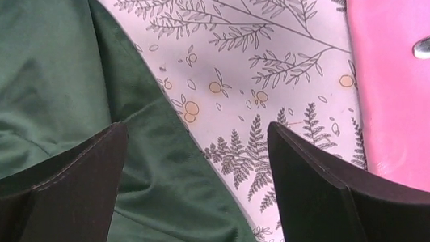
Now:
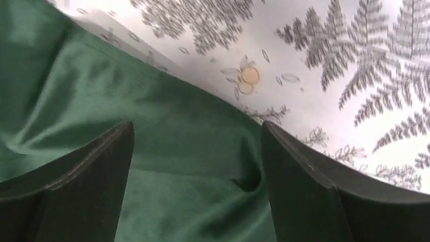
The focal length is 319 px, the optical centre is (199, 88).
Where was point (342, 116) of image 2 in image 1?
[251, 206]
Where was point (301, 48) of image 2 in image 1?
[218, 162]
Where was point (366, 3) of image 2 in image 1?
[254, 134]
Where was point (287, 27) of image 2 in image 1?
[206, 148]
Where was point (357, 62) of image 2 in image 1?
[255, 171]
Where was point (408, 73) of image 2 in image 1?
hidden
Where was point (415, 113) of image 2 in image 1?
hidden
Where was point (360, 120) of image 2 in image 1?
[263, 208]
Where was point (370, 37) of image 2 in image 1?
[260, 155]
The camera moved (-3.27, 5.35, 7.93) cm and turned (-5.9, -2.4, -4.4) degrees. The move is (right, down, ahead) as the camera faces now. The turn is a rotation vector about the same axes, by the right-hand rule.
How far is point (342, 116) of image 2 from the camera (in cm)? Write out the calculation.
In image 1: (251, 206)
Lens distortion: small
With the camera's turn undone = (251, 206) rotated by (5.9, 2.4, 4.4) degrees = (255, 175)
Disparity in x = 255 - 342 = -87 px
Pixels from centre = 255 - 199 = 56 px
Depth = (focal length × move right - pixels from centre × move ahead) / disparity = (319 × (-3.27) - 56 × 7.93) / (-87) = (-1043.13 - 444.08) / (-87) = -1487.21 / (-87) = 17.1 cm
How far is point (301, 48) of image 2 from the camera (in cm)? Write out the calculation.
In image 1: (218, 162)
Lens distortion: small
With the camera's turn undone = (218, 162) rotated by (5.9, 2.4, 4.4) degrees = (227, 130)
Disparity in y = 130 - 48 = 82 px
Pixels from centre = 130 - 88 = 42 px
Depth = (focal length × move down - pixels from centre × move ahead) / disparity = (319 × 5.35 - 42 × 7.93) / 82 = (1706.65 - 333.06) / 82 = 1373.59 / 82 = 16.8 cm
